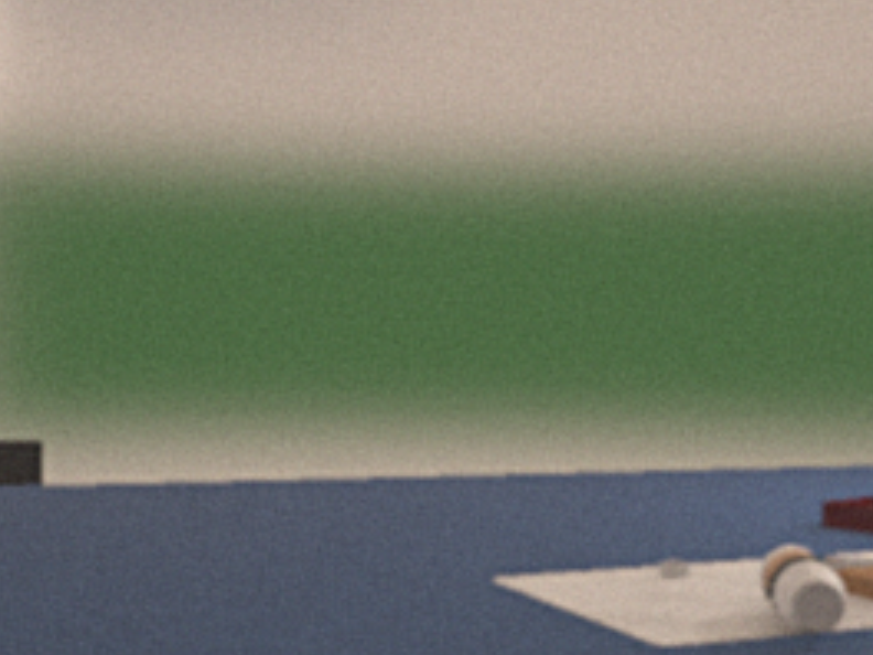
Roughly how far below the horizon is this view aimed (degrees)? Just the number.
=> 0
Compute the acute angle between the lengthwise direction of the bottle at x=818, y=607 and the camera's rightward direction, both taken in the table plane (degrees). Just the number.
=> 86
